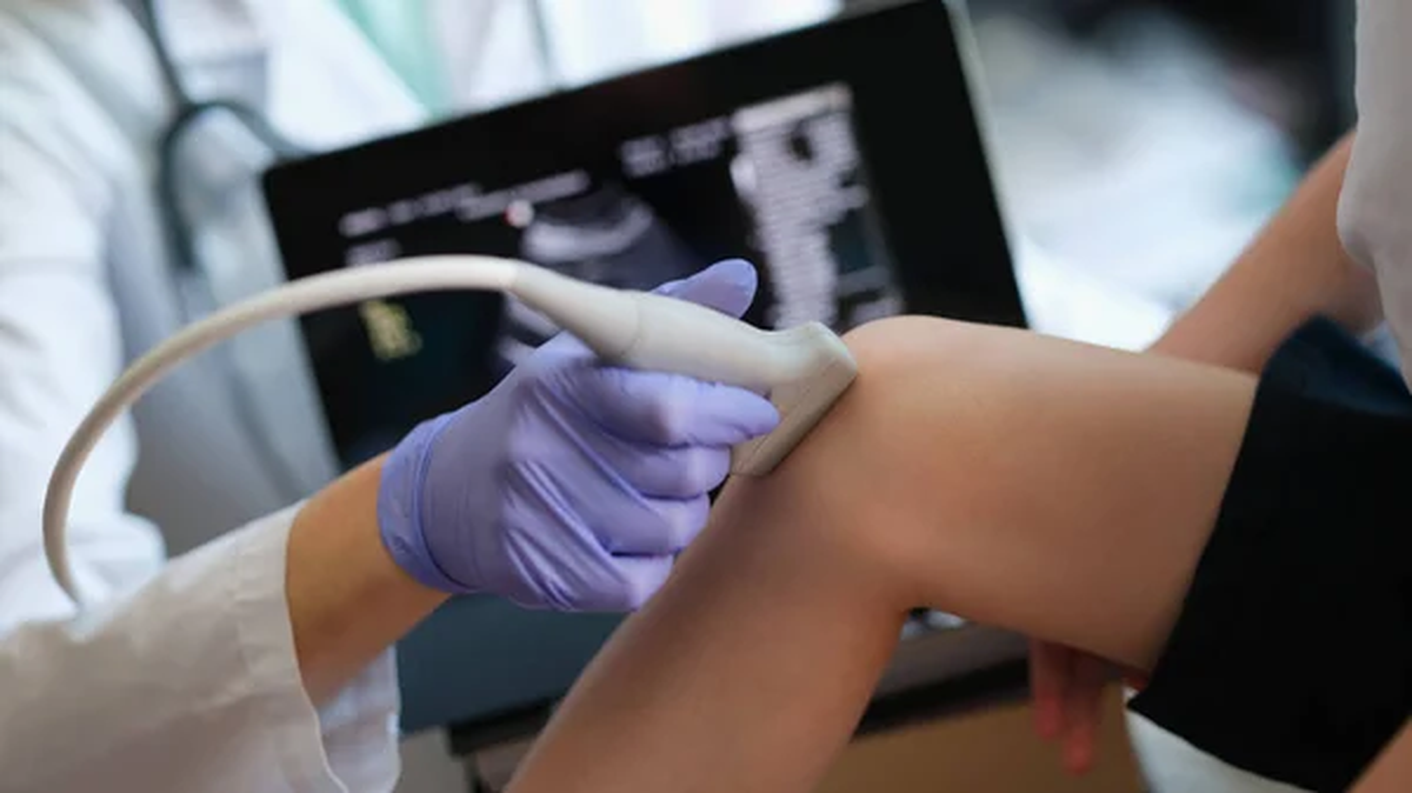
[request] Can you estimate how wide the purple nitrile glove at (x=570, y=474) actually is?
[reply] roughly 91mm
[request] checking depth order, the purple nitrile glove at (x=570, y=474) or the ultrasound monitor screen at (x=615, y=243) nearer the camera?
[reply] the purple nitrile glove
